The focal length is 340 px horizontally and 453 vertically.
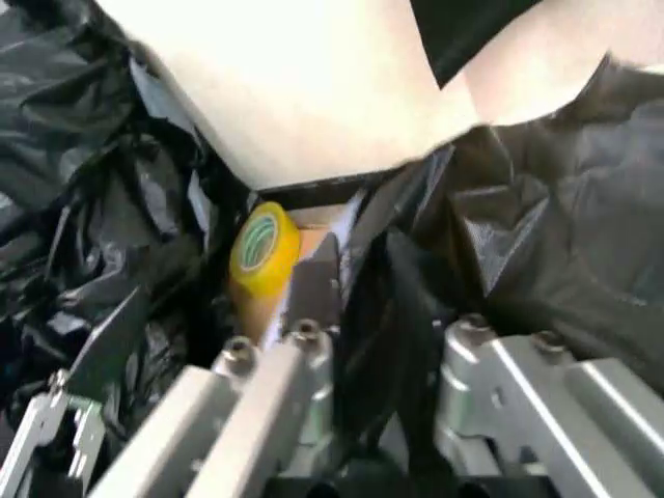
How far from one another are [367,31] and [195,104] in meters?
0.348

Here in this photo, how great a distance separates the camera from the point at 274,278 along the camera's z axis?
55.0cm

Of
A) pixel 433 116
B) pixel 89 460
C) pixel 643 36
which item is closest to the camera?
pixel 89 460

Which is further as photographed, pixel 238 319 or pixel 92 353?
pixel 238 319

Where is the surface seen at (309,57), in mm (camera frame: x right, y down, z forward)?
(-25, -195, 452)

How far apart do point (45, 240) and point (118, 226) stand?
12.5cm

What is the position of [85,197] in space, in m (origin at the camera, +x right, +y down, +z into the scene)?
(-0.359, -0.058, 0.493)

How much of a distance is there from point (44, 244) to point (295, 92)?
0.416m

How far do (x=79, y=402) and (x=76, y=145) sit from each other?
1.356ft

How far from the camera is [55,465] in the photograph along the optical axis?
0.587 ft

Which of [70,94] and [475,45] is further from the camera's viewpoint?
[70,94]

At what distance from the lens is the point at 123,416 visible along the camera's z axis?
41.9cm

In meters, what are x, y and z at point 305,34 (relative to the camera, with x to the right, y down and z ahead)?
(-0.029, -0.208, 0.430)

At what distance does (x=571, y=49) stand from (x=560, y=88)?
1.48 inches

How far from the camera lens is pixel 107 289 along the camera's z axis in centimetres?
43.6

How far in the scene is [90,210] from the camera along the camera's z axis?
49.1 centimetres

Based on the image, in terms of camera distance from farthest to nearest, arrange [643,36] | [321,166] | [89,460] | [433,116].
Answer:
1. [321,166]
2. [433,116]
3. [643,36]
4. [89,460]

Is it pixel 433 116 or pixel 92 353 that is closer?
pixel 92 353

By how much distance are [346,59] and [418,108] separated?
0.109 m

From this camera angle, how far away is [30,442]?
0.568 feet

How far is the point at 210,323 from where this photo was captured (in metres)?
0.500

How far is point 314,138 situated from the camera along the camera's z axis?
0.562m

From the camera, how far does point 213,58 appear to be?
0.511m
